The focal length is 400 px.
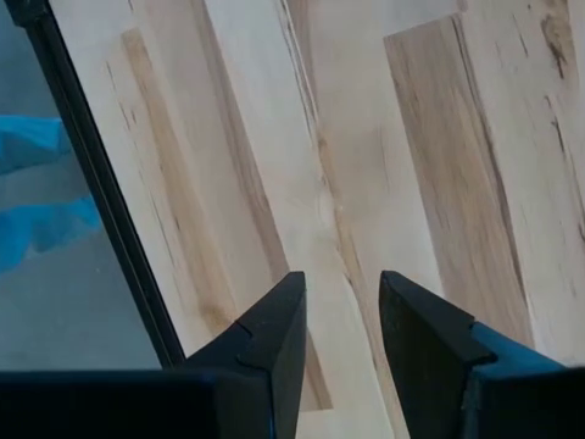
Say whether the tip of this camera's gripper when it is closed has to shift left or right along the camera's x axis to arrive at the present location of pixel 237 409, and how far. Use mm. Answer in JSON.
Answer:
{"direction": "left", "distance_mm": 22}

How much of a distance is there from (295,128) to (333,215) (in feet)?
0.181

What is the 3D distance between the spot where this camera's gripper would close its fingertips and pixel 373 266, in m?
0.135

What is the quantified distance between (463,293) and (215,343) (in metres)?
0.200

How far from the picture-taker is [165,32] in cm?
23.3

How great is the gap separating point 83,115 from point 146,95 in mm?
47

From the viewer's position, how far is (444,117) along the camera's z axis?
21.0cm

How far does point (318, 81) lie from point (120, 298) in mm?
1270

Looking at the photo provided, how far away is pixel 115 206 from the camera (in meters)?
0.268

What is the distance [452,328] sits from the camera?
7.1 centimetres

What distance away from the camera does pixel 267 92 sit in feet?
0.748

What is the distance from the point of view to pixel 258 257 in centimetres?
25.4

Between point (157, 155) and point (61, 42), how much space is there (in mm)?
90

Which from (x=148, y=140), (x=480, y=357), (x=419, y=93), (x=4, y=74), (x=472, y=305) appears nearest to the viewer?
(x=480, y=357)

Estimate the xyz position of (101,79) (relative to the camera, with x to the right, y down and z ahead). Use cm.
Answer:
(-11.7, -8.6, 24.9)

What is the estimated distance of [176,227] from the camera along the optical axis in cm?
26.3

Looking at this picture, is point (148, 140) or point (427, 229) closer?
point (427, 229)

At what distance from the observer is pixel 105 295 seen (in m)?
1.314

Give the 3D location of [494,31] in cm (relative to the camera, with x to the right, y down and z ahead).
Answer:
(10.2, -9.5, 19.4)

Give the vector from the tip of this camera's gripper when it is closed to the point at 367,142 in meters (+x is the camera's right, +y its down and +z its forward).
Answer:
(0.027, -0.062, 0.113)

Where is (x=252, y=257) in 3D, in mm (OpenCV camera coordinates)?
(-25, 25, 256)

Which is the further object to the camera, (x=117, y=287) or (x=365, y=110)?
(x=117, y=287)

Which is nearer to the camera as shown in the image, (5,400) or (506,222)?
(5,400)

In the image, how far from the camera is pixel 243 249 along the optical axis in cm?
25.6

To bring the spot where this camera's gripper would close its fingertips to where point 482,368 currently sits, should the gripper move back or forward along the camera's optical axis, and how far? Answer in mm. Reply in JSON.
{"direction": "back", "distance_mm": 51}

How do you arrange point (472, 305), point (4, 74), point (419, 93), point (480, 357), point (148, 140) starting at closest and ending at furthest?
point (480, 357)
point (419, 93)
point (472, 305)
point (148, 140)
point (4, 74)

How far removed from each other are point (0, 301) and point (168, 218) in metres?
1.515
